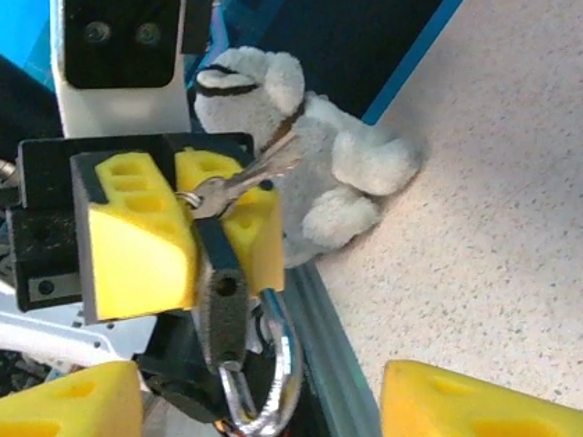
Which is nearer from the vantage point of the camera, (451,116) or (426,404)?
(426,404)

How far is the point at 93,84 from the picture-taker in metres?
0.189

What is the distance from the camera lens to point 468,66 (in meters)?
0.556

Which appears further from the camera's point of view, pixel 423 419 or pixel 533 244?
pixel 533 244

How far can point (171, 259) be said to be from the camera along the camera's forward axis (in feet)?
0.456

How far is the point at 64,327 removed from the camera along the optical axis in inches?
17.31

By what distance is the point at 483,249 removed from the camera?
41.0 cm

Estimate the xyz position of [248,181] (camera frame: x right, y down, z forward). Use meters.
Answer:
(-0.013, -0.011, 0.159)

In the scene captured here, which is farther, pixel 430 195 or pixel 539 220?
pixel 430 195

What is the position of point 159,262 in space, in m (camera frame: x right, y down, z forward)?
(-0.034, 0.011, 0.141)

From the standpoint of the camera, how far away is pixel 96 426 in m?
0.069

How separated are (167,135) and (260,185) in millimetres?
52

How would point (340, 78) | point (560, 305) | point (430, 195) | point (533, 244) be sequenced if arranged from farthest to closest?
point (340, 78)
point (430, 195)
point (533, 244)
point (560, 305)

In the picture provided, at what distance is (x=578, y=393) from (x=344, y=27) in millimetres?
536

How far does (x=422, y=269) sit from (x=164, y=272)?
34.9 cm

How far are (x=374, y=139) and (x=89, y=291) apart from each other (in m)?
0.429

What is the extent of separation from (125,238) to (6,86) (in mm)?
152

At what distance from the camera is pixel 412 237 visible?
49.4 cm

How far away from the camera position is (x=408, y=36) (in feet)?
2.378

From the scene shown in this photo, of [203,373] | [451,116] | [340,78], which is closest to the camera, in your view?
[203,373]

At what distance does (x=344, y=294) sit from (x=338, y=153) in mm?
138

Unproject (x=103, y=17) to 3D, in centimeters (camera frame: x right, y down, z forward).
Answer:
(-6.4, -6.9, 17.8)

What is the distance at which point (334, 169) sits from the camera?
1.771 feet
